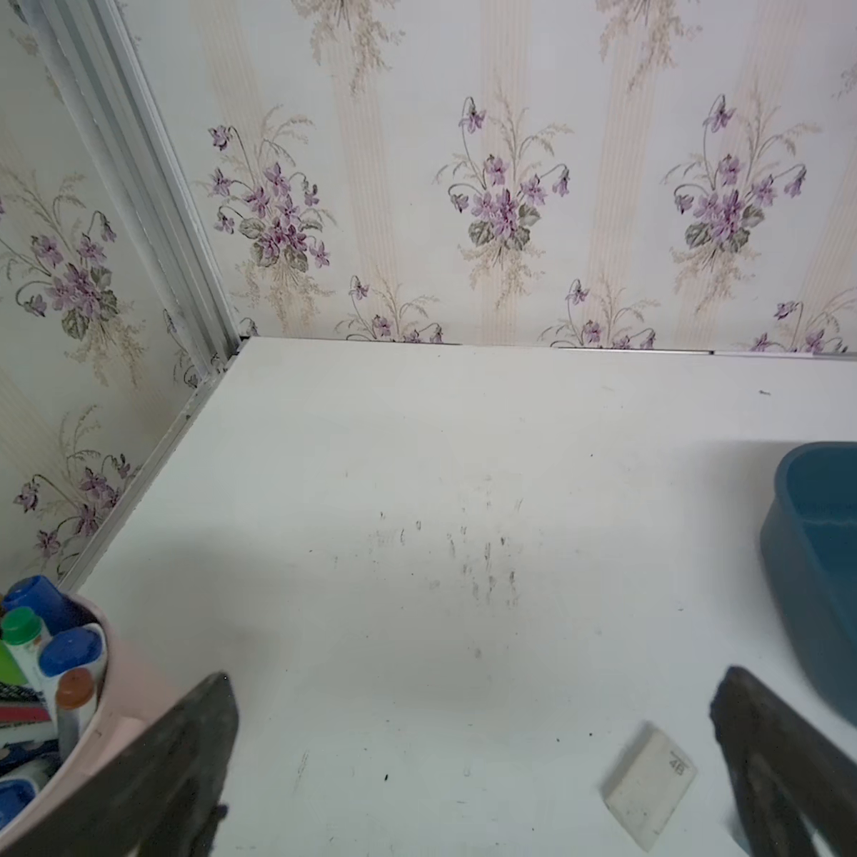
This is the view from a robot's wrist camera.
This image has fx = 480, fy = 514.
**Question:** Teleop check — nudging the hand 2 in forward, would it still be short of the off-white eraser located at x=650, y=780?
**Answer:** Yes.

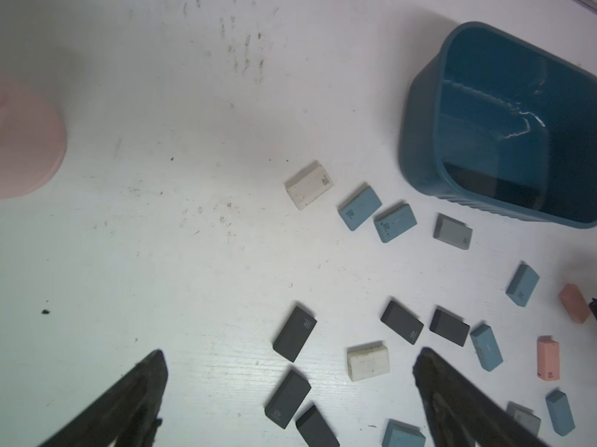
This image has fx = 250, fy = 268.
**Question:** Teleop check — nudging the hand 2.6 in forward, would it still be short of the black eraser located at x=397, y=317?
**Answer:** Yes.

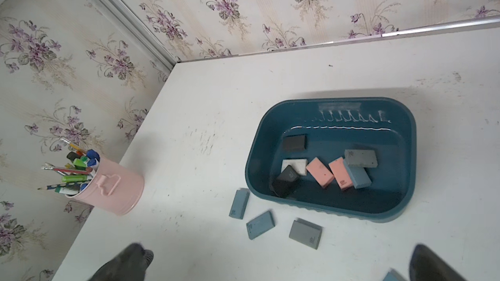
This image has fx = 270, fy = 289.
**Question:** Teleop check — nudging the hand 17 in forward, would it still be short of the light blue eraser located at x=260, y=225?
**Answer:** No.

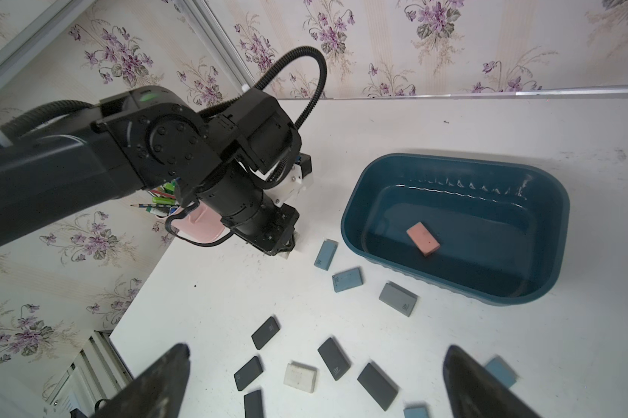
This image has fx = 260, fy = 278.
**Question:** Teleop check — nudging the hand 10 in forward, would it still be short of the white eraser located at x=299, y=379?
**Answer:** No.

